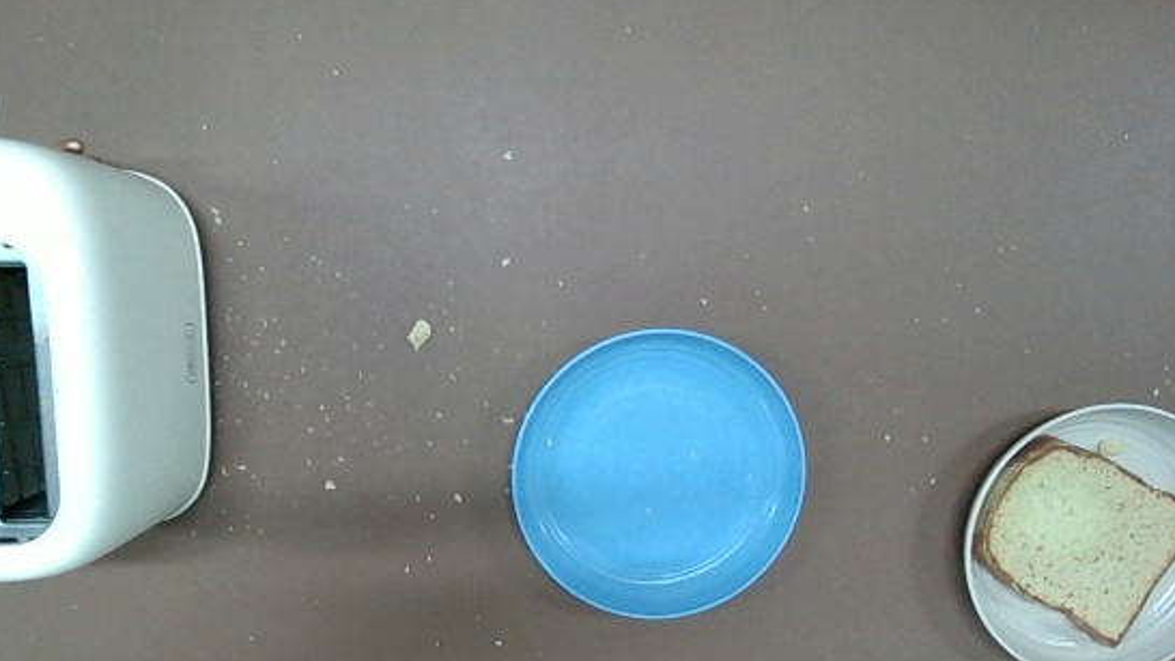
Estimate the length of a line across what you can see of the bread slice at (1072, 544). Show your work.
True size ≈ 10.7 cm
Edge pixels: (1037, 600), (1120, 469)
Apparent size = √((1120 − 1037)² + (600 − 469)²) = 155 px
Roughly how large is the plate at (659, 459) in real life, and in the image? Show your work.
True size ≈ 19.8 cm
Edge pixels: (513, 474), (803, 474)
Apparent size = 803 − 513 = 290 px
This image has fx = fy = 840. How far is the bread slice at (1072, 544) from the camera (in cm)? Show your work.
Depth = focal length × true size ÷ apparent size = 840 × 10.7 ÷ 155 = 58.0 cm
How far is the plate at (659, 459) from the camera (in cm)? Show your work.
Depth = focal length × true size ÷ apparent size = 840 × 19.8 ÷ 290 = 57.4 cm
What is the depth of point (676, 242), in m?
0.56
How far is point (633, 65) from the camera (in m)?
0.55
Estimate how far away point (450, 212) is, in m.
0.56
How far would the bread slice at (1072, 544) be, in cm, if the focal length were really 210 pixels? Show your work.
Depth = focal length × true size ÷ apparent size = 210 × 10.7 ÷ 155 = 14.5 cm
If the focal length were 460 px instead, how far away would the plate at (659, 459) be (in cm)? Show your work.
Depth = focal length × true size ÷ apparent size = 460 × 19.8 ÷ 290 = 31.4 cm
